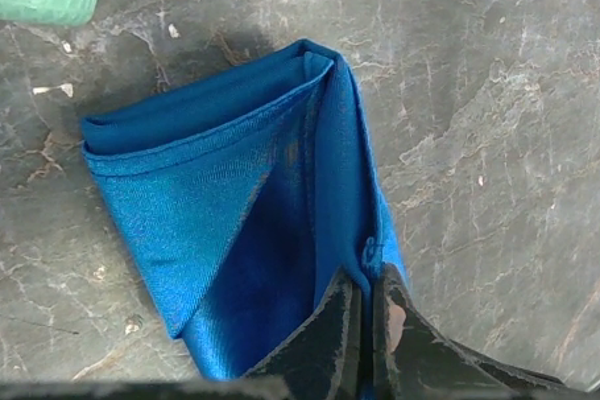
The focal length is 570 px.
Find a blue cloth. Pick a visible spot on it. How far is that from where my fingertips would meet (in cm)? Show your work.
Where the fingertips would meet: pixel (368, 275), depth ≈ 14.9 cm
Blue cloth: pixel (232, 163), depth ≈ 15.8 cm
Ahead = object depth - fingertip depth = 15.8 - 14.9 = 0.9 cm
Right of the fingertips ≈ -3.8 cm
Down from the fingertips ≈ -3.0 cm
Straight-line distance = √(ahead² + right² + down²) = √(0.9² + (-3.8)² + (-3.0)²) = 4.9 cm
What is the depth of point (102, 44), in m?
0.143
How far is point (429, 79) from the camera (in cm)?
22.9
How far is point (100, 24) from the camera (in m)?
0.141
